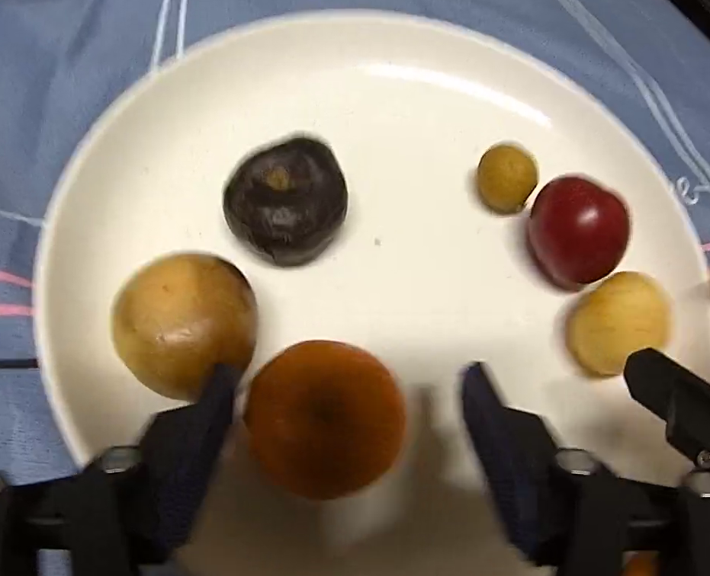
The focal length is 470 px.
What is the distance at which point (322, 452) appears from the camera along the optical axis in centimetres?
11.0

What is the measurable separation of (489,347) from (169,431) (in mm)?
115

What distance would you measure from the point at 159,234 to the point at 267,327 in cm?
5.3

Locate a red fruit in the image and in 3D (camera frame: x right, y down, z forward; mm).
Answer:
(577, 232), at (79, -19, 152)

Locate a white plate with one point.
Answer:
[422, 70]

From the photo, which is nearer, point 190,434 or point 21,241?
point 190,434

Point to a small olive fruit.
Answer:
(509, 179)

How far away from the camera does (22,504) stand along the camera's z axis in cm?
6.3

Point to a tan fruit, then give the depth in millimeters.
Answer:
(185,327), 119 millimeters

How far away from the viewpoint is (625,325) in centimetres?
14.0

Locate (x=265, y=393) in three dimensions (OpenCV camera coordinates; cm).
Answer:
(-2.2, 2.7, 11.4)

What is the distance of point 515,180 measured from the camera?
0.176 meters

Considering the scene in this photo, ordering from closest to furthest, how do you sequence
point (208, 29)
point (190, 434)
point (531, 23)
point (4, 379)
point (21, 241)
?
point (190, 434), point (4, 379), point (21, 241), point (208, 29), point (531, 23)

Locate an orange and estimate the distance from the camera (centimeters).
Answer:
(323, 419), 11.0 centimeters

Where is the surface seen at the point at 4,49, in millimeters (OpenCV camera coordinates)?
(-227, -148, 210)

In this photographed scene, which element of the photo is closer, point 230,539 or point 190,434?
point 190,434

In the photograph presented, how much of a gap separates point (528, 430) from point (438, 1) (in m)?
0.294

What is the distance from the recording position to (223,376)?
4.33 inches

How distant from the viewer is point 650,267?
0.177 m

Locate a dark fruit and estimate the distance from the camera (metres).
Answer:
[284, 202], 0.152 metres

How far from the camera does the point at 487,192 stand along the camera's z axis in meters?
0.184

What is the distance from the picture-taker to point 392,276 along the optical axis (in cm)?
17.1

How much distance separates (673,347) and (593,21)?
10.89 inches
